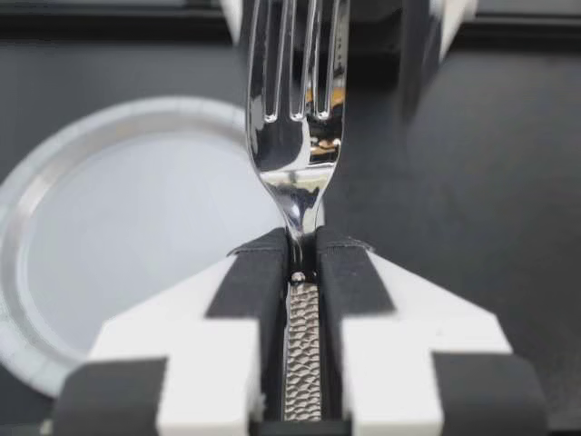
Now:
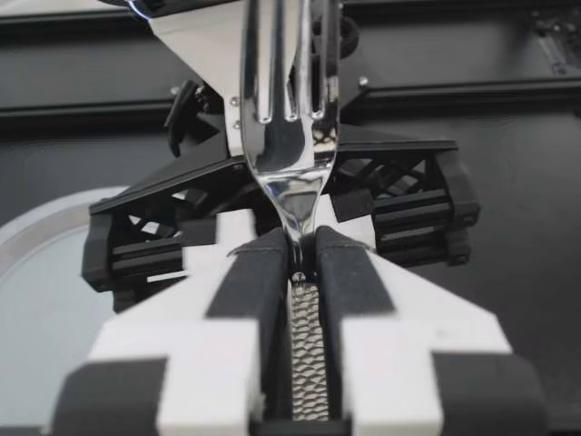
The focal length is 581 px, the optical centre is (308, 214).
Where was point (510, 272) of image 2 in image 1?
out of view
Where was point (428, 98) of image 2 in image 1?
[526, 30]
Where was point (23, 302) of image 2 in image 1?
[82, 207]
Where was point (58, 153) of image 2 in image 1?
[125, 57]
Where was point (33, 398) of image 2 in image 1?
[87, 304]
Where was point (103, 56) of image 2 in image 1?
out of view
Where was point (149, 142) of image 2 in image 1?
[219, 54]
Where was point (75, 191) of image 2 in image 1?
[141, 99]
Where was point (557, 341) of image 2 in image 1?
out of view
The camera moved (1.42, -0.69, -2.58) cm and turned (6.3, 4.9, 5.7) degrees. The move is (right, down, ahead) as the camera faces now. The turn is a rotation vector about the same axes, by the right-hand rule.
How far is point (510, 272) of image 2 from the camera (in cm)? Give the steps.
Same point in image 1: out of view, so can't triangulate
Estimated depth: about 44.6 cm
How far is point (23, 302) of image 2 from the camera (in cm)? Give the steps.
Same point in image 1: (82, 207)
Lens distortion: small
With the camera's turn undone = (82, 207) rotated by (-6.3, -4.9, -5.7) degrees = (25, 298)
Parallax in y = 298 - 302 = -4 px, too small to triangulate
Estimated depth: about 42.9 cm
